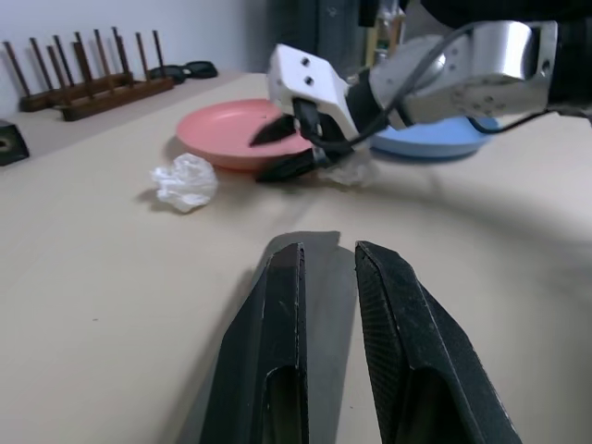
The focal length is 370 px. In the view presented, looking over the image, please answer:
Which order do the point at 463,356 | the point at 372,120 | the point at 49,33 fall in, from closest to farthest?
the point at 463,356, the point at 372,120, the point at 49,33

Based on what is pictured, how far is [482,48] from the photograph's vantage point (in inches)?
9.99

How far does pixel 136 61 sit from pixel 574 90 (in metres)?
0.76

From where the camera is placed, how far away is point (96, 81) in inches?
26.00

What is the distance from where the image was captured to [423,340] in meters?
0.06

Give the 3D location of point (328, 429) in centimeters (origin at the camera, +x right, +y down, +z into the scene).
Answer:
(1.5, 9.3, 16.6)

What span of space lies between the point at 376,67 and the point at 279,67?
0.09 metres

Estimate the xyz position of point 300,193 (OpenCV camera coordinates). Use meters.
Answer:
(0.003, -0.030, 0.349)

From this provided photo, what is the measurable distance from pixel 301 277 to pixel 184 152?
1.273 feet

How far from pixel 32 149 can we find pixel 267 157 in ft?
1.05

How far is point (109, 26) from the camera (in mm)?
671

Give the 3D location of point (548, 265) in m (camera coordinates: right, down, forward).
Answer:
(0.183, 0.029, 0.264)

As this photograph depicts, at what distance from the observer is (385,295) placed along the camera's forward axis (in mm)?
71

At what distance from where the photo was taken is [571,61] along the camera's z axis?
0.24 metres

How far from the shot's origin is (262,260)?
269 millimetres

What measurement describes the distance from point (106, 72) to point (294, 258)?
756mm

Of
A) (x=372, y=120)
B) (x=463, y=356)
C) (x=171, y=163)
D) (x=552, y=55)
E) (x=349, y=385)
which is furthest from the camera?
(x=171, y=163)

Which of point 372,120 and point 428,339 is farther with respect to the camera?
point 372,120

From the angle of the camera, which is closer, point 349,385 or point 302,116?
point 349,385

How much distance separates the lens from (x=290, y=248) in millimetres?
91

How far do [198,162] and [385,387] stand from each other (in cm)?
29.7

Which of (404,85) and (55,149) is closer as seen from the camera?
(404,85)

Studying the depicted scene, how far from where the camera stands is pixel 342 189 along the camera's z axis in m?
0.36
